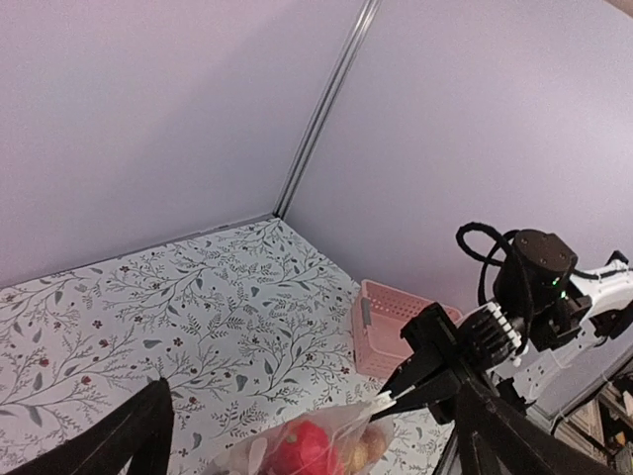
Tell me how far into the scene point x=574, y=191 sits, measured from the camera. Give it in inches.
I'd estimate 23.0 in.
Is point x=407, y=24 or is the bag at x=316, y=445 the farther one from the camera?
Looks like point x=407, y=24.
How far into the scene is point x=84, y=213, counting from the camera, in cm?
Depth: 50.4 cm.
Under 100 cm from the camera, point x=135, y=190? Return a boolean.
True
